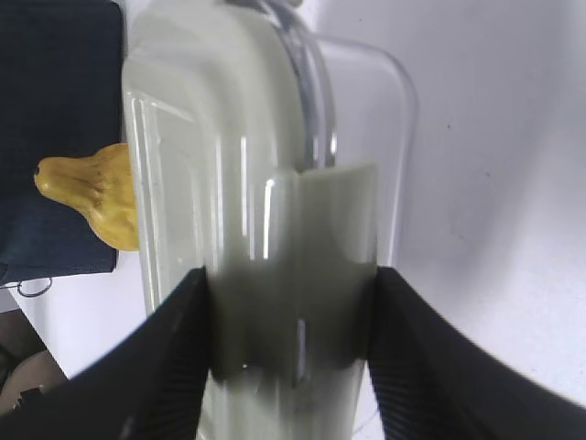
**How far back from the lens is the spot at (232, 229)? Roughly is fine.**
10 centimetres

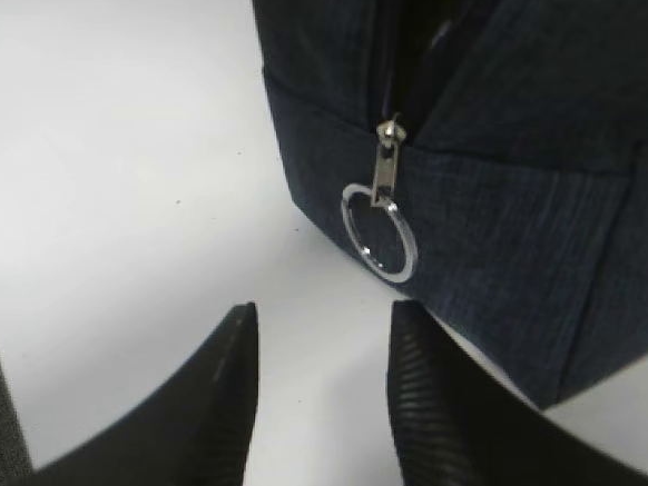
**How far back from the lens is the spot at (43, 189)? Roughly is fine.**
25 centimetres

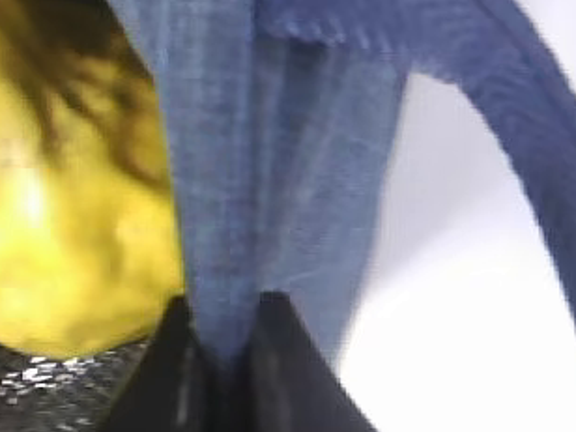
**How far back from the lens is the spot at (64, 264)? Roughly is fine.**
16 centimetres

